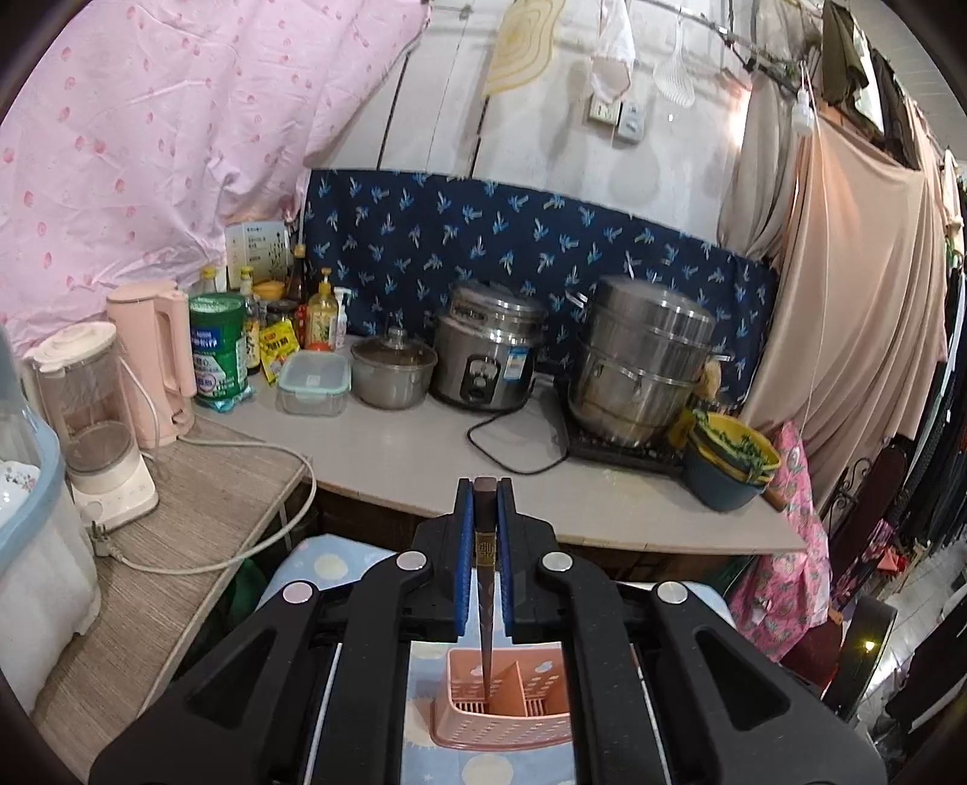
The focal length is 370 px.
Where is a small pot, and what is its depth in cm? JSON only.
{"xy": [391, 366], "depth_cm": 71.3}
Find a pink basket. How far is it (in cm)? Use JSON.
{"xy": [518, 701], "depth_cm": 22.8}
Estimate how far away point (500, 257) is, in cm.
94.2
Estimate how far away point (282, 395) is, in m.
0.638
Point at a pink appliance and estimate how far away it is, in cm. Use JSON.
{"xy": [169, 383], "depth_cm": 40.3}
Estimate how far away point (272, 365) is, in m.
0.752
